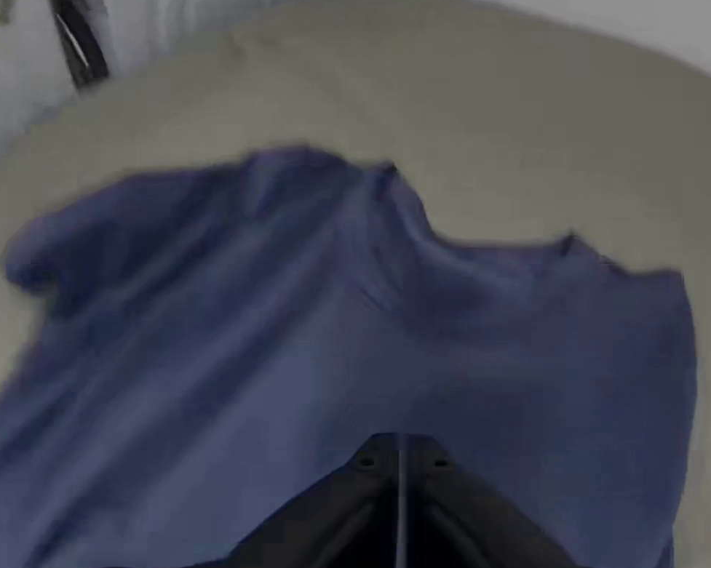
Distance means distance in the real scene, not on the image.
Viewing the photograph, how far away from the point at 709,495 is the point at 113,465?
0.311 m

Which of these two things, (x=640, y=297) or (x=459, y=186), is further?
(x=459, y=186)

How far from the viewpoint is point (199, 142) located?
0.340 m

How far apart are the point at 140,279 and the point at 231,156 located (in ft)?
0.440

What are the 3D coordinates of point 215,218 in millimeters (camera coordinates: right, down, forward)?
(-96, -44, 272)

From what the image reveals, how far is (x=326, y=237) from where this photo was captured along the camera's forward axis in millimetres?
259

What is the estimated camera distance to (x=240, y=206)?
0.278 meters

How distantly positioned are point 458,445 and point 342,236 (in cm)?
14.3

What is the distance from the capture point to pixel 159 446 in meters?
0.189

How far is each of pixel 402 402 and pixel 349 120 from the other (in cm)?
25.9

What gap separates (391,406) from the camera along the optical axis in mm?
195

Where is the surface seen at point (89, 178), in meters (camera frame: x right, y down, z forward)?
(-0.242, -0.091, 0.319)

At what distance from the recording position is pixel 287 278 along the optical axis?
0.241 meters

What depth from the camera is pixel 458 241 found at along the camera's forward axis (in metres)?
0.256

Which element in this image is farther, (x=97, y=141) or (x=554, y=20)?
(x=554, y=20)

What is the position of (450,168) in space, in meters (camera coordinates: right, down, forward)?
(0.073, -0.090, 0.305)

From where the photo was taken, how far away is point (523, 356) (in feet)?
0.677

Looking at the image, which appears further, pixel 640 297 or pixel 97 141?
pixel 97 141

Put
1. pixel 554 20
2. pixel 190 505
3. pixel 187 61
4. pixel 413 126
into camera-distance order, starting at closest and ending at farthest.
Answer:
pixel 190 505 → pixel 413 126 → pixel 187 61 → pixel 554 20

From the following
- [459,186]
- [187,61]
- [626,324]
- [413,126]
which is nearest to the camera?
[626,324]

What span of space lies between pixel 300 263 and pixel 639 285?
21.8 cm

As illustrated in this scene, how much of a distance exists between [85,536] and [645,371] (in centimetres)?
31.4

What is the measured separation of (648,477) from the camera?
0.157m
